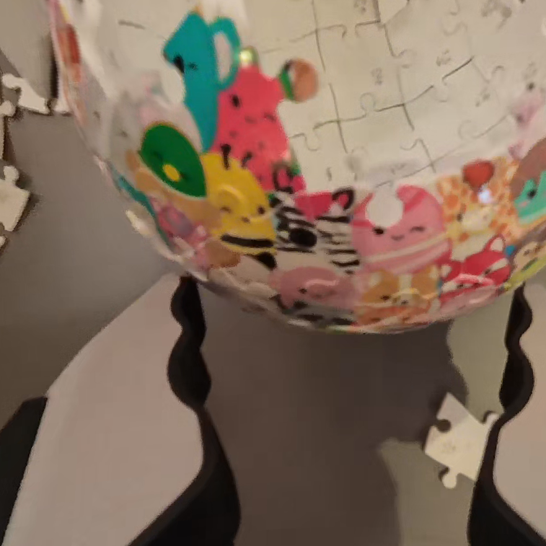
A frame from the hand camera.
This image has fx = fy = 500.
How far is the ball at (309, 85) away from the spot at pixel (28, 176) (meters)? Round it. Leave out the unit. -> 0.18
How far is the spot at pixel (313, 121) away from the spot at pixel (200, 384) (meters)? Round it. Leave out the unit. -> 0.06
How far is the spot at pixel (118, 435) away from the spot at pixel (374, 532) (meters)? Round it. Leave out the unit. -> 0.14
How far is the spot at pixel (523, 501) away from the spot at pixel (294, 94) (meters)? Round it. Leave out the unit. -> 0.07
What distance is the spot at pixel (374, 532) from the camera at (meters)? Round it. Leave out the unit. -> 0.19
